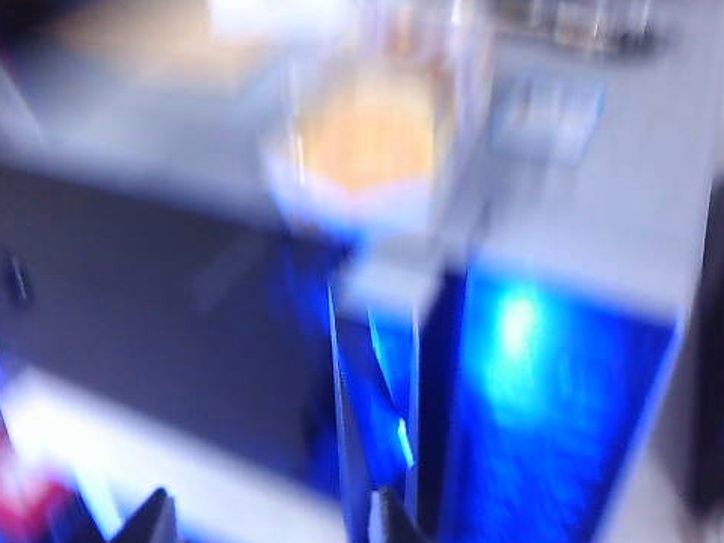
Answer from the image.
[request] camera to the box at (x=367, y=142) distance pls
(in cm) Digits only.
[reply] 26.3
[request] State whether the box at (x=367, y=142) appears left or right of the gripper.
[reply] right
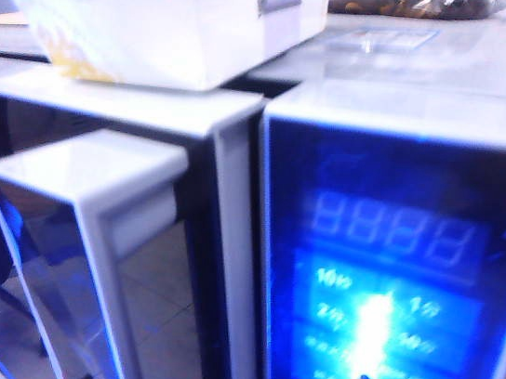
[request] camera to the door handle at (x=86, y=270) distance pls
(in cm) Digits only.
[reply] 10.0
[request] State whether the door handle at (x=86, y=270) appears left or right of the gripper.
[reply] left
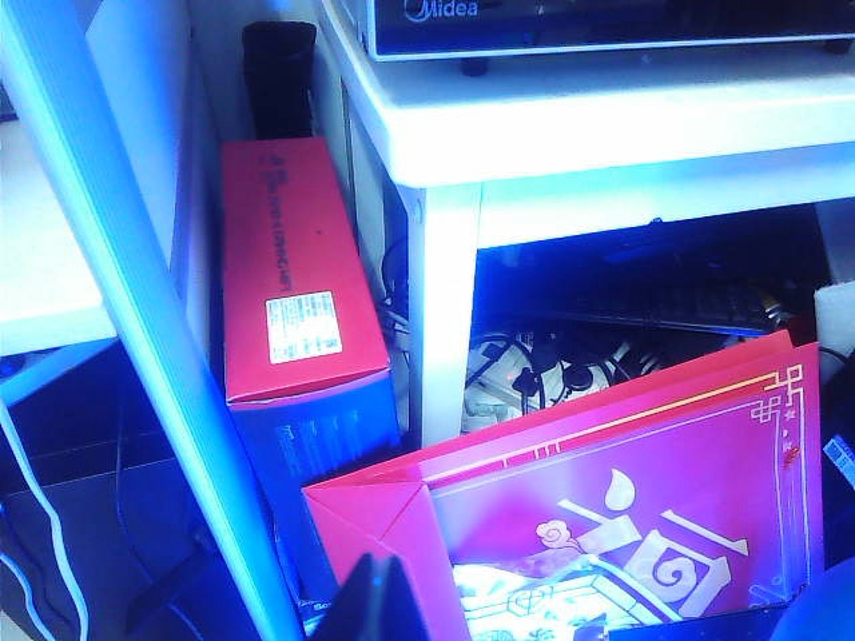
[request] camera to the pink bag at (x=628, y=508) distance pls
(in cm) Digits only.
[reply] 49.6
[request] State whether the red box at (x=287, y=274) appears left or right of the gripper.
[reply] left
